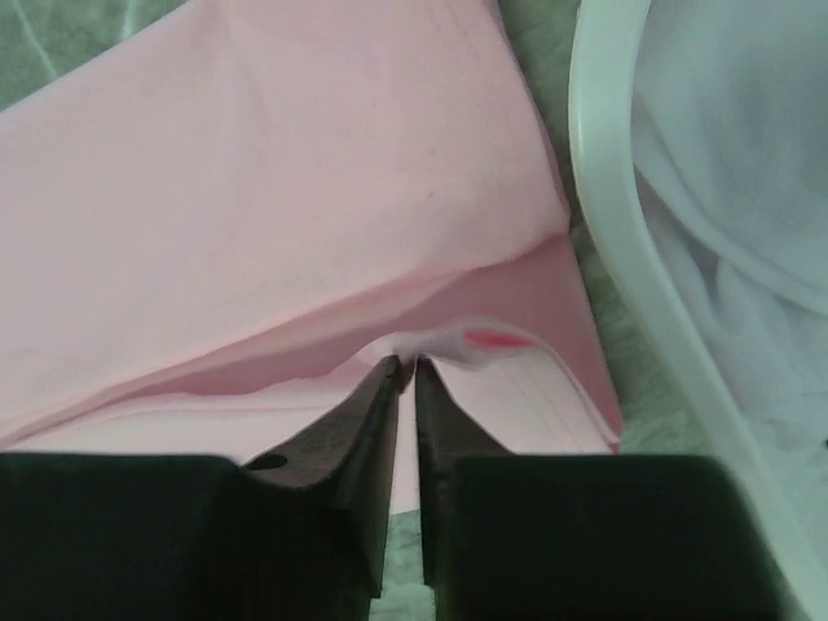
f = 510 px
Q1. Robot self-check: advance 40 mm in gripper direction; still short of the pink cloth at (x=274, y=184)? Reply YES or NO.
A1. YES.

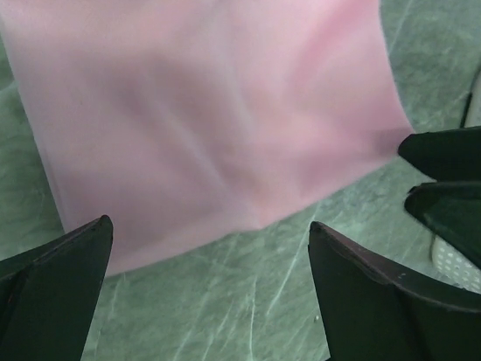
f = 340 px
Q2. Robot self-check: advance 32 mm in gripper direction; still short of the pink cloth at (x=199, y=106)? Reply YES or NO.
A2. YES.

